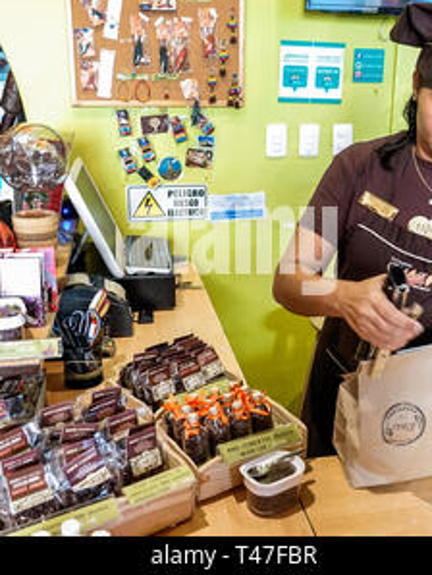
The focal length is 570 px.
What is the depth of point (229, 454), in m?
1.19
